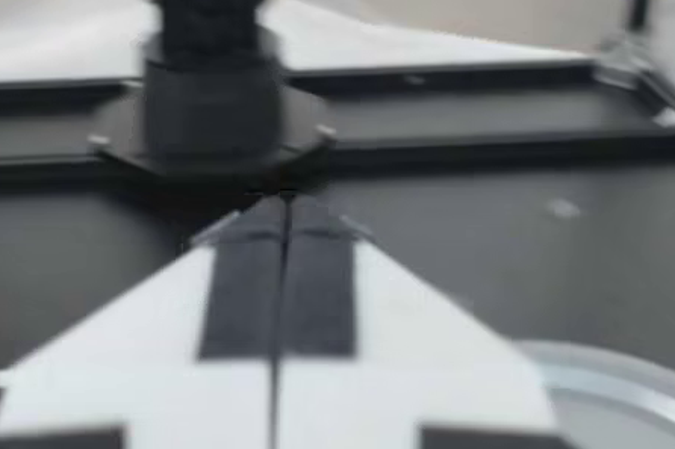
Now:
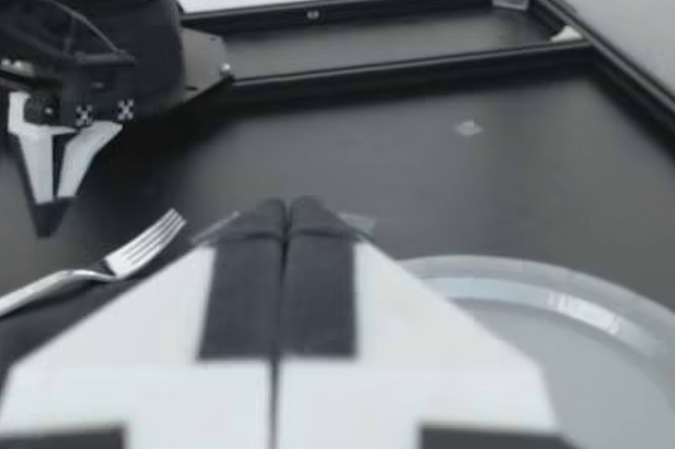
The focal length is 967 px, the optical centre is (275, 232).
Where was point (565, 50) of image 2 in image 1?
[668, 135]
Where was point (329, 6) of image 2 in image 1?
[433, 73]
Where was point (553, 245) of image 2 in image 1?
[645, 339]
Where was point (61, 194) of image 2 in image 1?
moved
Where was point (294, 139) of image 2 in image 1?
[388, 207]
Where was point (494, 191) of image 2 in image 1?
[587, 277]
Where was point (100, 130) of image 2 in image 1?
moved
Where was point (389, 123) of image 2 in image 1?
[484, 197]
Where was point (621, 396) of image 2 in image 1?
out of view
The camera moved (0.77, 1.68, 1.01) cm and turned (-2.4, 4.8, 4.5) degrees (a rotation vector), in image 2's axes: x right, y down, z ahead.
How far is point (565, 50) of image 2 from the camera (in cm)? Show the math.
Match in image 1: (668, 135)
Lens distortion: small
With the camera's turn undone = (668, 135) rotated by (2.4, -4.8, -4.5) degrees = (568, 71)
Disparity in y = 71 - 50 = 21 px
Pixels from centre = 71 - 232 = -161 px
Depth = (focal length · move down - pixels from centre · move ahead) / disparity = (967 · 1.68 - (-161) · 1.01) / 21 = (1624.56 - (-162.61)) / 21 = 1787.17 / 21 = 85.1 cm
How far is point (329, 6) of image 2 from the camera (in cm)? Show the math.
Match in image 1: (433, 73)
Lens distortion: small
With the camera's turn undone = (433, 73) rotated by (2.4, -4.8, -4.5) degrees = (337, 24)
Disparity in y = 24 - 6 = 18 px
Pixels from centre = 24 - 232 = -208 px
Depth = (focal length · move down - pixels from centre · move ahead) / disparity = (967 · 1.68 - (-208) · 1.01) / 18 = (1624.56 - (-210.08)) / 18 = 1834.64 / 18 = 101.9 cm
